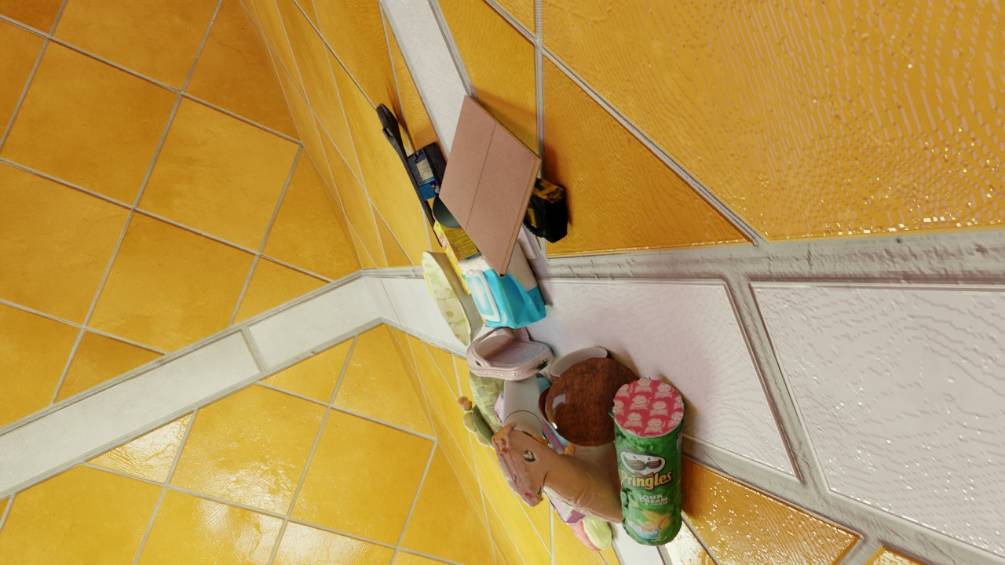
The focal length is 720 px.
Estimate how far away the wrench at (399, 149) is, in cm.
127.8
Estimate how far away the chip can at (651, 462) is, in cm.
78.6
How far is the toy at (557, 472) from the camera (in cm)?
86.3
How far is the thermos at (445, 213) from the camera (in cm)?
104.3
